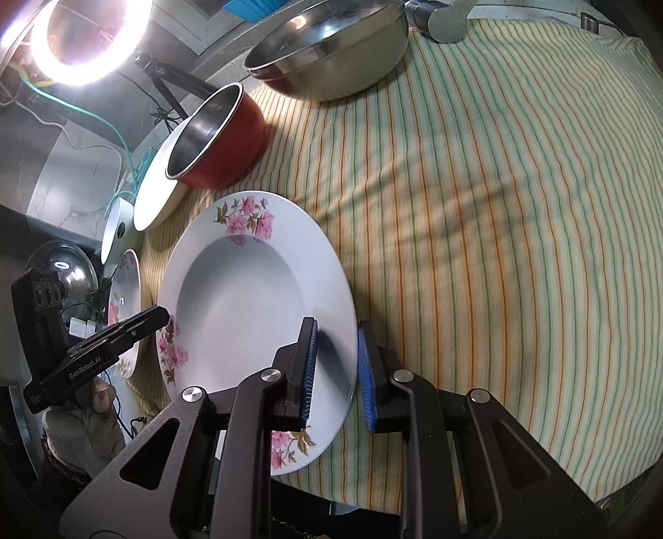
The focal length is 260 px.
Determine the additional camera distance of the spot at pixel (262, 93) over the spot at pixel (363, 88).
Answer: 101mm more distance.
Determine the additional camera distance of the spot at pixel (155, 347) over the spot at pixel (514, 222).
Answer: 136mm more distance.
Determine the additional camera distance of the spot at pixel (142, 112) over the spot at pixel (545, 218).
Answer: 312mm more distance.
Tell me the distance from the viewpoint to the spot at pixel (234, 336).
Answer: I'd say 177mm.
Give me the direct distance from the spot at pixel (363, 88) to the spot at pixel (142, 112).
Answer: They're about 605mm apart.
